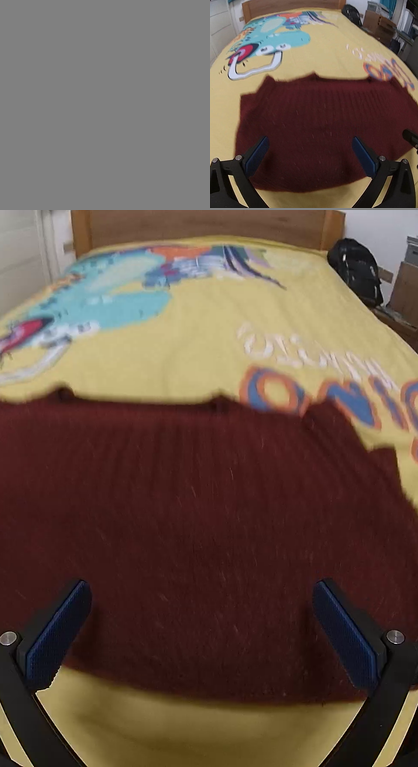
estimated depth of the spot at (311, 191) ... 0.105 m
depth excess of the yellow bedspread at (325, 53) over the dark red knitted garment at (317, 125) ... 0.180 m
measured depth of the spot at (274, 113) ... 0.170 m
